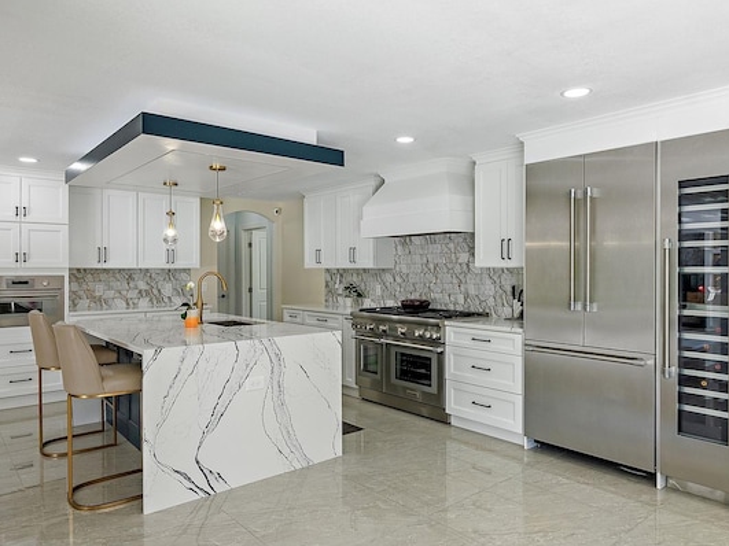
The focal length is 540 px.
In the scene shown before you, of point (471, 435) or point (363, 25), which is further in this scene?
point (471, 435)

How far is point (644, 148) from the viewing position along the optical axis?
341cm

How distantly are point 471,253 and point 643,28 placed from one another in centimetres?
316

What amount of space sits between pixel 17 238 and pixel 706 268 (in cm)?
593

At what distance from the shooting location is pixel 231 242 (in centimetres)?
952

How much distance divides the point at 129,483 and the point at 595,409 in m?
3.11

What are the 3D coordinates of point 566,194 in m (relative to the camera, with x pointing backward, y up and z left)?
(-3.82, 0.56, -1.42)

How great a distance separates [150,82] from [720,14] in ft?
8.94

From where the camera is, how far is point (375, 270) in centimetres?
650

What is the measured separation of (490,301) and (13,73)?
158 inches

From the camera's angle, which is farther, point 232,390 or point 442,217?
point 442,217

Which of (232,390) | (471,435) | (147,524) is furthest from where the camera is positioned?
(471,435)

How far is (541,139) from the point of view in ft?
13.1

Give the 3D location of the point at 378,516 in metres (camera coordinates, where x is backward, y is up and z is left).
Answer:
(-2.98, -1.35, -0.08)

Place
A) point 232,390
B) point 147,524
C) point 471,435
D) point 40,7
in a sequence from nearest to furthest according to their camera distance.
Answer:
point 40,7 → point 147,524 → point 232,390 → point 471,435

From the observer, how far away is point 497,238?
4.59 metres

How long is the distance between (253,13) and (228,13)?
99mm

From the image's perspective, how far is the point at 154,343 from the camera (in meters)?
3.34

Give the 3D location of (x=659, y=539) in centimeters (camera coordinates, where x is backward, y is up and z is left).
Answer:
(-270, -135, -149)

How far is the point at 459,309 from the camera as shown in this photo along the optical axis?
546 cm

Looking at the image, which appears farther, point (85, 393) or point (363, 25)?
point (85, 393)

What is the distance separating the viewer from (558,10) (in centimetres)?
215

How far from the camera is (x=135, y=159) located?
3928mm
